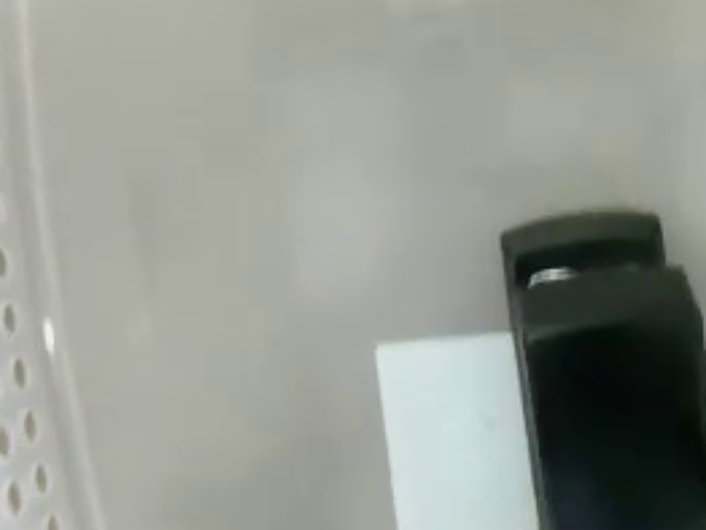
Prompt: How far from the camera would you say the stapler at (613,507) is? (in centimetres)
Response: 14.8

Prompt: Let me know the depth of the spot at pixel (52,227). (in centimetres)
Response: 21.3

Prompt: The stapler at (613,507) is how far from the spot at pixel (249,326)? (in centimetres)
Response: 9.1

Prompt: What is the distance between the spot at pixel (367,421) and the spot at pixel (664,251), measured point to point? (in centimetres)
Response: 7.2

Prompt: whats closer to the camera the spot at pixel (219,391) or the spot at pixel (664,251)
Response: spot at pixel (664,251)

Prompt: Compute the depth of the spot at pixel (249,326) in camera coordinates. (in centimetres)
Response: 20.9

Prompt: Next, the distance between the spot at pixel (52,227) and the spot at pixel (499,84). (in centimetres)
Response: 10.2

